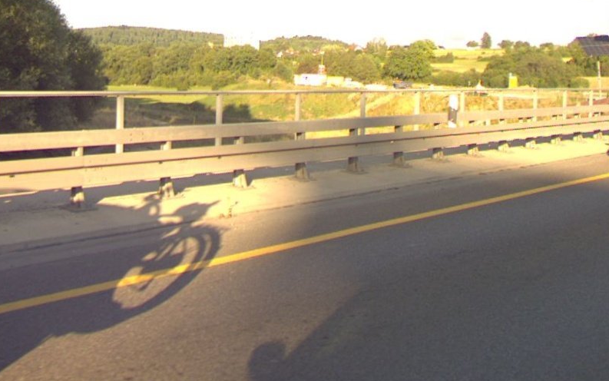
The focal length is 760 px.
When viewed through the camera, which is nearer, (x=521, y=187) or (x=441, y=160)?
(x=521, y=187)

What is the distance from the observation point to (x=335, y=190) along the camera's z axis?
34.1 feet

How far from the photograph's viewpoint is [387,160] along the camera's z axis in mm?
13659

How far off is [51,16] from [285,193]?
3011 centimetres

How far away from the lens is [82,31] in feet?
164

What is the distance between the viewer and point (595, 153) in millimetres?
17449

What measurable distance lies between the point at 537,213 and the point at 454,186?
2107mm

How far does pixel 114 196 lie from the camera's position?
8.62 meters

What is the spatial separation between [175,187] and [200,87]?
249cm

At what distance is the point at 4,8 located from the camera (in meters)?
34.0

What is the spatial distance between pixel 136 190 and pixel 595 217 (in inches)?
199

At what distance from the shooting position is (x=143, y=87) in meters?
10.3

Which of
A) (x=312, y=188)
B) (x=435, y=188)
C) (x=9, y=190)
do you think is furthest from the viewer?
(x=435, y=188)

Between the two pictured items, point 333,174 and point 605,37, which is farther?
point 605,37

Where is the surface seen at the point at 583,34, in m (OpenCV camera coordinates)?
(10.52, -5.98, 32.50)

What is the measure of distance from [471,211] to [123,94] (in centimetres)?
449

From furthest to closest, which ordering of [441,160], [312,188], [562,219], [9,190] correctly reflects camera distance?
[441,160] > [312,188] > [562,219] > [9,190]

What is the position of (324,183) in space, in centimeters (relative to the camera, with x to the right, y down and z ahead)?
(22, -9, 1075)

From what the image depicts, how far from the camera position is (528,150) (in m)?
16.6

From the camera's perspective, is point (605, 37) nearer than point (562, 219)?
No

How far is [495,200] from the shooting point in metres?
10.5

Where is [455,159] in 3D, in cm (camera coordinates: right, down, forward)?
(252, -56, 1432)

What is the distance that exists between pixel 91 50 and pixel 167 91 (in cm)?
4146
